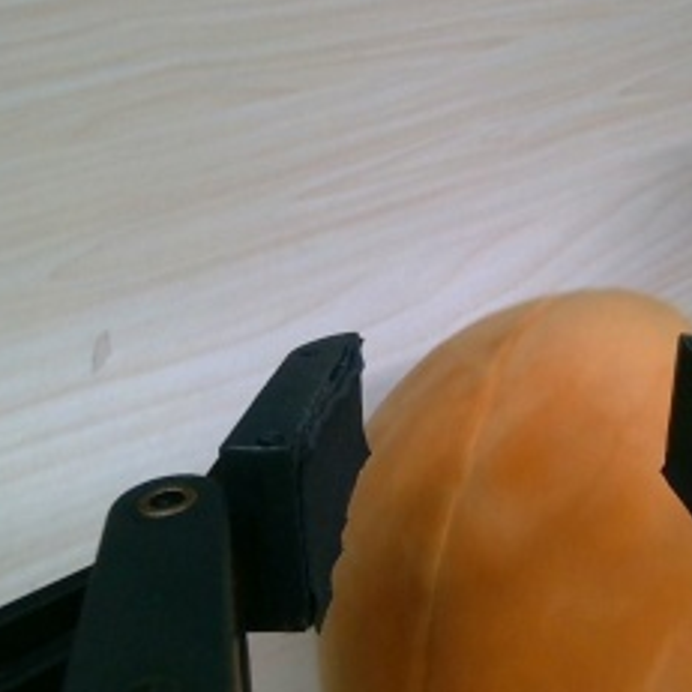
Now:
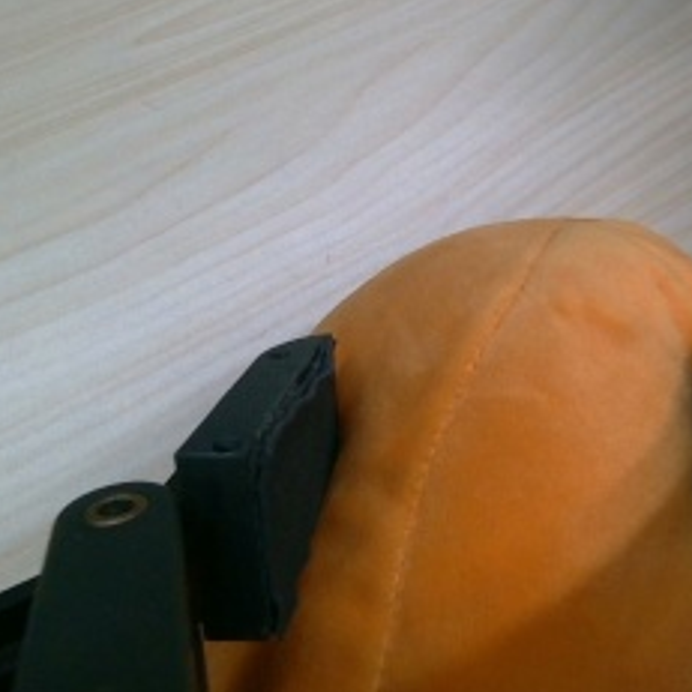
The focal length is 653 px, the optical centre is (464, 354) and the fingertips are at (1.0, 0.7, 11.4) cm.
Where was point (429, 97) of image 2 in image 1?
[530, 265]
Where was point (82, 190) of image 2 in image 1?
[240, 313]
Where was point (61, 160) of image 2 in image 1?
[228, 287]
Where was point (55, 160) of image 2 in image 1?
[223, 287]
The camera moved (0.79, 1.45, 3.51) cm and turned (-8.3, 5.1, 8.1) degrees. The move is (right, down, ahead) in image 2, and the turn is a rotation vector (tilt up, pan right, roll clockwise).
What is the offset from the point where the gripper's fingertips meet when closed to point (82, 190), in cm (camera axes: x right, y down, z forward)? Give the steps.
In image 1: (240, 313)
Lens distortion: small
Without the rotation = (240, 313) rotated by (8.3, -5.1, -8.1) degrees = (158, 252)
Parallax in x = 158 - 82 = 76 px
Pixels from centre = 158 - 464 = -306 px
Depth = (focal length * move right - pixels from centre * move ahead) / parallax = (653 * 0.79 - (-306) * 3.51) / 76 = (515.87 - (-1074.06)) / 76 = 1589.93 / 76 = 20.9 cm
Right of the camera ≈ -12.4 cm
Down from the camera ≈ -5.3 cm
Offset = (right, down, depth) - fingertips = (-12.4, -5.3, 20.9) - (1.0, 0.7, 11.4) = (-13.4, -6.0, 9.5) cm
Is that point where the fingertips would close? no
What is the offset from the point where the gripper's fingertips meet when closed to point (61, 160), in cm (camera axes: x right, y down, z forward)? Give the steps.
In image 1: (228, 287)
Lens distortion: small
Without the rotation = (228, 287) rotated by (8.3, -5.1, -8.1) degrees = (139, 226)
Parallax in x = 139 - 61 = 78 px
Pixels from centre = 139 - 464 = -325 px
Depth = (focal length * move right - pixels from centre * move ahead) / parallax = (653 * 0.79 - (-325) * 3.51) / 78 = (515.87 - (-1140.75)) / 78 = 1656.62 / 78 = 21.2 cm
Right of the camera ≈ -13.2 cm
Down from the camera ≈ -6.4 cm
Offset = (right, down, depth) - fingertips = (-13.2, -6.4, 21.2) - (1.0, 0.7, 11.4) = (-14.2, -7.1, 9.8) cm
Is that point where the fingertips would close? no
